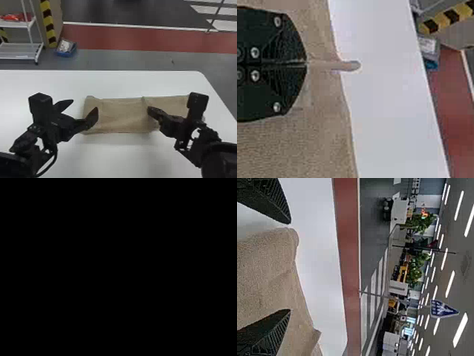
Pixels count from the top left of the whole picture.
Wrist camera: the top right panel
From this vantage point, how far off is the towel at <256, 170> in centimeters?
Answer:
23.5cm
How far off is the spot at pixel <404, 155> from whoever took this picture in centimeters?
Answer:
38.6cm
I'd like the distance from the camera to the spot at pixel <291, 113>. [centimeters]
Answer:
26.7cm
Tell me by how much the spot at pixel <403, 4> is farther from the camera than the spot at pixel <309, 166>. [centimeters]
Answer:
22.9cm
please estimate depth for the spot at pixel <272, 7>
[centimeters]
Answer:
28.2cm
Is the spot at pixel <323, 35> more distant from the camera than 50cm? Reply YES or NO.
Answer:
NO
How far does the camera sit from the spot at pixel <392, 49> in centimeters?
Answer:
43.5cm
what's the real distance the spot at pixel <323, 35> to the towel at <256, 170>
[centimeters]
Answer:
15.0cm
